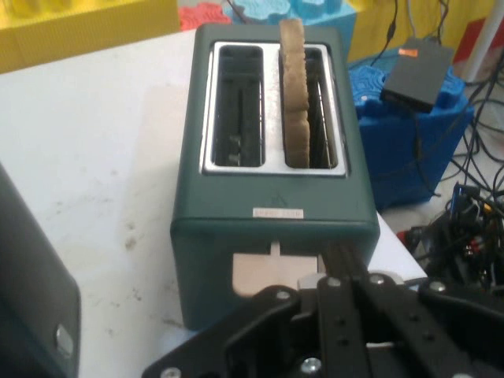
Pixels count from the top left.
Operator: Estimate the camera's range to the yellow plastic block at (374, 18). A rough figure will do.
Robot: 122 centimetres.
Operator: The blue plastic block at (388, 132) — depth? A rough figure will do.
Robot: 98 centimetres.
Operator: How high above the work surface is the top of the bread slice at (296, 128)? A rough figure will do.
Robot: 21 centimetres.
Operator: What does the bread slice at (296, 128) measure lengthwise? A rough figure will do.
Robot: 10 centimetres.
